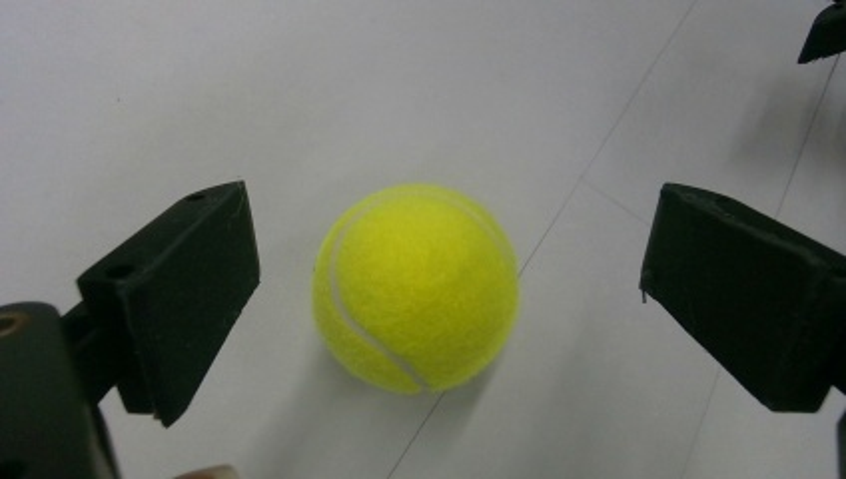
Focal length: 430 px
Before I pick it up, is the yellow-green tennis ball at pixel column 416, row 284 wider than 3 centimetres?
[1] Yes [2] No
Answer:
1
